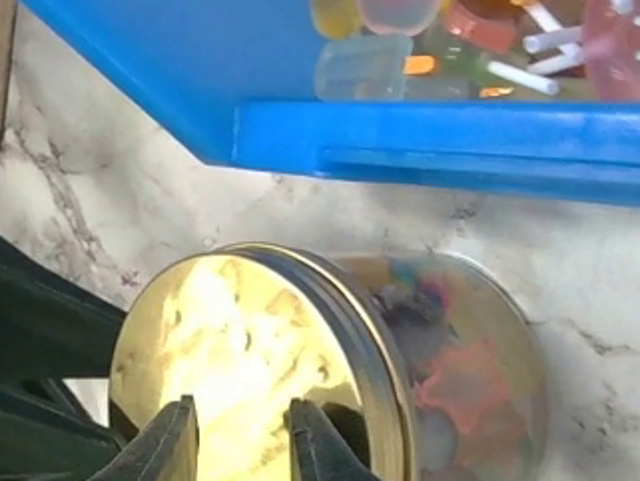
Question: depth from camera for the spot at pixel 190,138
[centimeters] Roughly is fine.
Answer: 18 centimetres

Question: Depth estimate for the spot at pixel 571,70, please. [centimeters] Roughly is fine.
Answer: 15 centimetres

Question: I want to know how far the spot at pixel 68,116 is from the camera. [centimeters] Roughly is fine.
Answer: 36 centimetres

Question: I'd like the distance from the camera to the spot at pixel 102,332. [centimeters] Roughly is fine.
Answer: 20 centimetres

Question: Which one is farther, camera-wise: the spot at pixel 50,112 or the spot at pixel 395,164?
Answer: the spot at pixel 50,112

